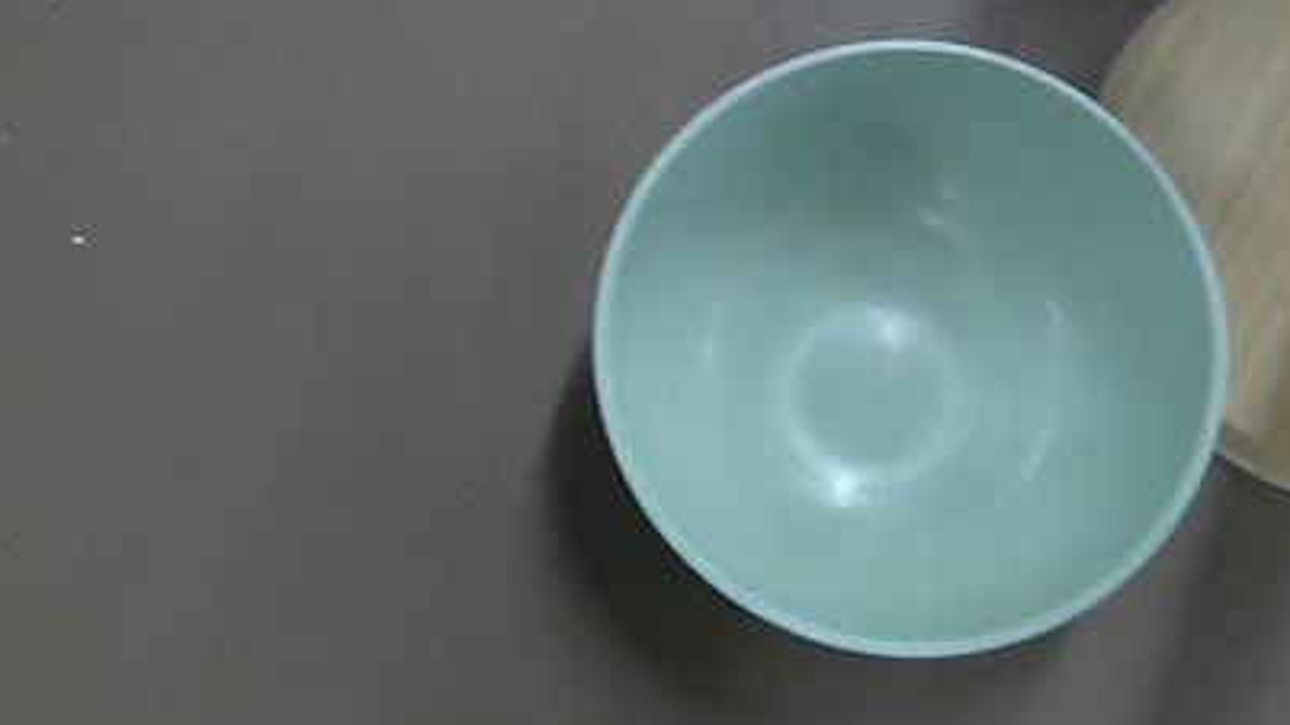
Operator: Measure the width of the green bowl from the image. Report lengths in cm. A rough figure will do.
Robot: 13
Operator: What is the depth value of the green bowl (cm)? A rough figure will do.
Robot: 37
